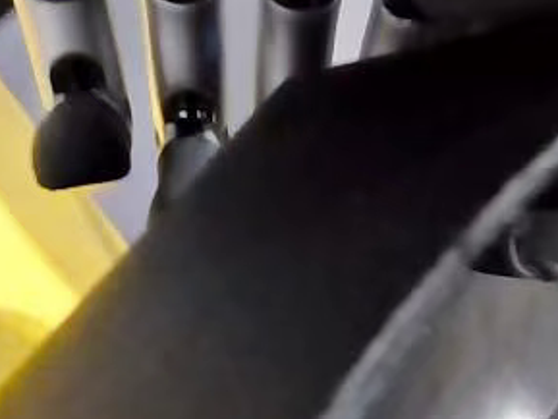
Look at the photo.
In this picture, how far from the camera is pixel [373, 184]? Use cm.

~6.6 centimetres

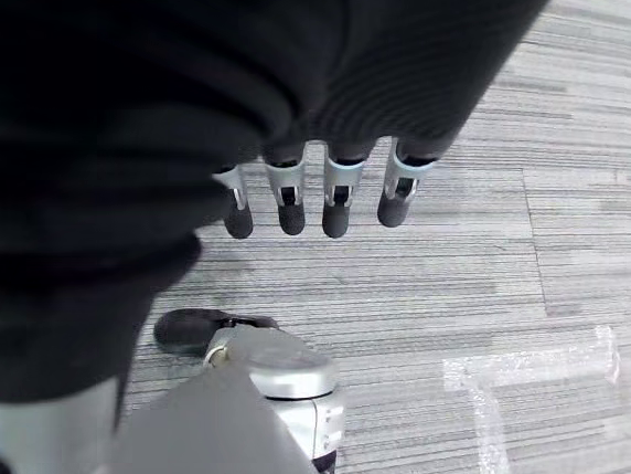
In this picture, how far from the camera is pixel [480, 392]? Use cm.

~62.6 centimetres

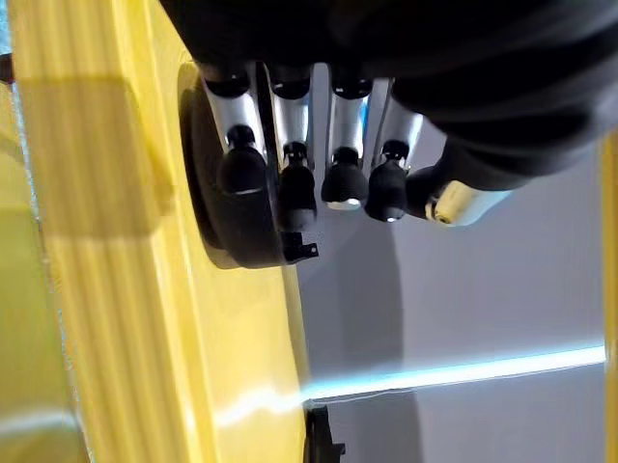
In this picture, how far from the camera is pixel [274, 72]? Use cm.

~9.5 centimetres

